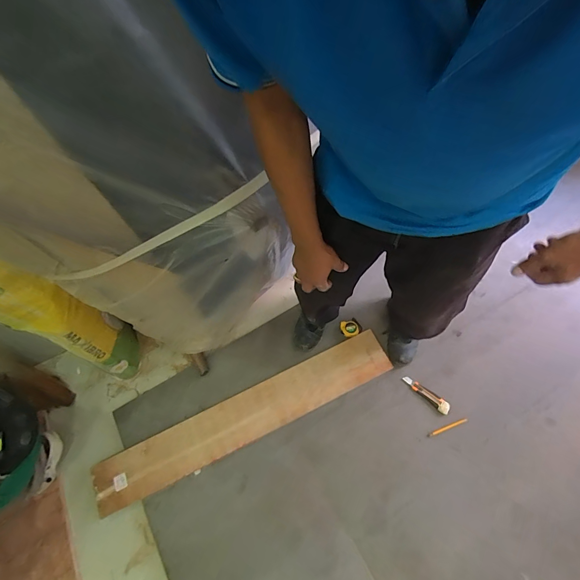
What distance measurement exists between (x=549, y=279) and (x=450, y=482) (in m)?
0.854

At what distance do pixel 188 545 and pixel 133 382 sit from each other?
60.8cm

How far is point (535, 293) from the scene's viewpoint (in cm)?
132.3

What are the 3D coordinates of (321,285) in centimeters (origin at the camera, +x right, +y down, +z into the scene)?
(6.5, -1.0, 68.5)

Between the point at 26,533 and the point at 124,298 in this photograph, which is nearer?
the point at 124,298

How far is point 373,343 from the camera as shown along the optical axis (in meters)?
1.285

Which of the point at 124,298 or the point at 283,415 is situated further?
the point at 283,415

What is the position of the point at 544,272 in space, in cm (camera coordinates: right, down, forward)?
(42.4, -2.9, 54.9)

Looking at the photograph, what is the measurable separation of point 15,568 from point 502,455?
1.672 m

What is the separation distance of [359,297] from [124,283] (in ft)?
2.865

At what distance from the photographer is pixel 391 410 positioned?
1199 millimetres

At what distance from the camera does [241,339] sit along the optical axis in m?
1.356

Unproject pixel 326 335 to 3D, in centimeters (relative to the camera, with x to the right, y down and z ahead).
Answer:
(14.7, 18.4, 132.4)

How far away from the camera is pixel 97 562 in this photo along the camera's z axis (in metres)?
1.068

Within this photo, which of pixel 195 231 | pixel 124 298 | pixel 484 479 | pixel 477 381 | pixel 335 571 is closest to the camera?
pixel 195 231

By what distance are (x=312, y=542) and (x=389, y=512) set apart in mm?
263

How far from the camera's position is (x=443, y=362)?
4.136 ft

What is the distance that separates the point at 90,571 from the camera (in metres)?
1.063

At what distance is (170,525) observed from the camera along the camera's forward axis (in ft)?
3.424

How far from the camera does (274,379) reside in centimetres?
126.0

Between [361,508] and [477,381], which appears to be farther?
[477,381]

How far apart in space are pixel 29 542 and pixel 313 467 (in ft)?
3.336

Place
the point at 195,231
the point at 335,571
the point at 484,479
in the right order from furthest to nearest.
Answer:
the point at 484,479 → the point at 335,571 → the point at 195,231
